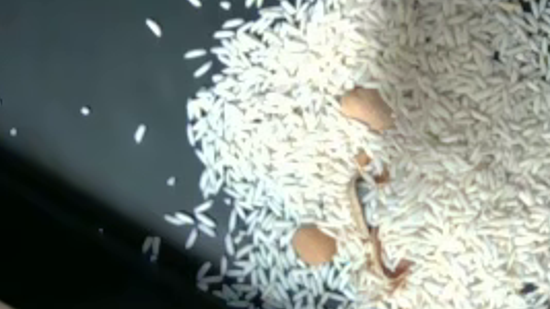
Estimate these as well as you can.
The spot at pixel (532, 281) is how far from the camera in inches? 7.8 in.
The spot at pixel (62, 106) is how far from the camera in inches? 8.5 in.
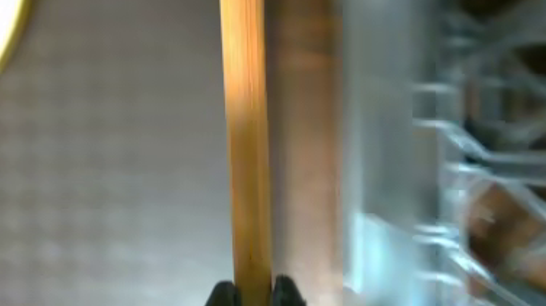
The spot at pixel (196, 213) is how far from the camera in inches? 9.0 in.
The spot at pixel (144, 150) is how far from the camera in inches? 9.0 in.
